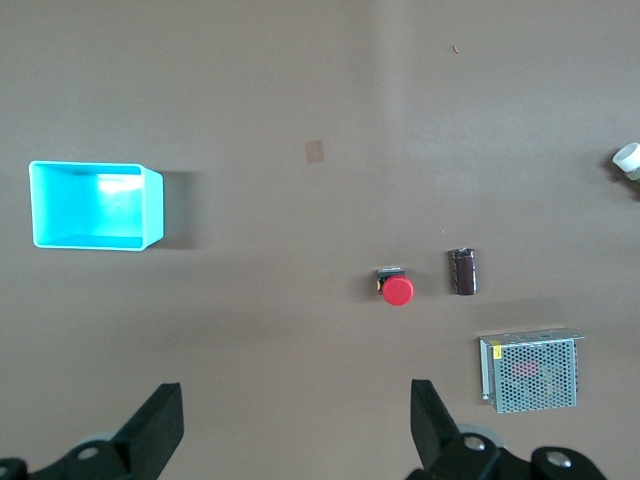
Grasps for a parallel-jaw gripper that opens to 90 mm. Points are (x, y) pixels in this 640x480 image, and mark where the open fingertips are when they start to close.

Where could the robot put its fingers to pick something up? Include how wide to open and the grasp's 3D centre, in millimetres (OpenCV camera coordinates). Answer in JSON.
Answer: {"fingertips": [[445, 271], [477, 269]], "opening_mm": 45, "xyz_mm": [195, 37, 545]}

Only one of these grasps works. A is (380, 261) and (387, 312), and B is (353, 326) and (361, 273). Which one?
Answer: A

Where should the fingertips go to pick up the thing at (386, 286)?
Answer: [[375, 298], [413, 273]]

